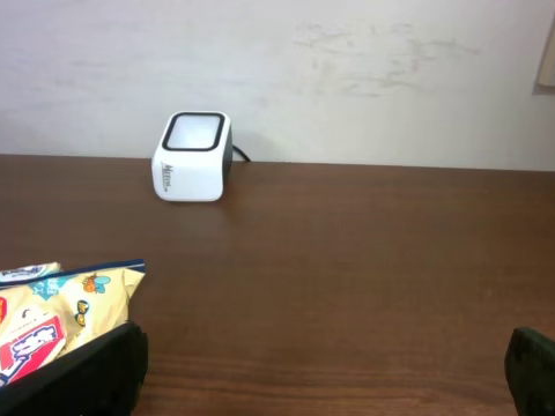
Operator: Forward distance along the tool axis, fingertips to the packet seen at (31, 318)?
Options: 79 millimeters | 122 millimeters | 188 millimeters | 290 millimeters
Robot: 122 millimeters
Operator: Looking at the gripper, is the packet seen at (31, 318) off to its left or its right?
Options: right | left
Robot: left
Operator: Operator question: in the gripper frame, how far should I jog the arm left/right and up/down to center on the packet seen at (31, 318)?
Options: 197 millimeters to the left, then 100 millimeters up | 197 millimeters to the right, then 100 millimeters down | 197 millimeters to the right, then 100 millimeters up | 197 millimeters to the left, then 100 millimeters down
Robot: 197 millimeters to the left, then 100 millimeters down
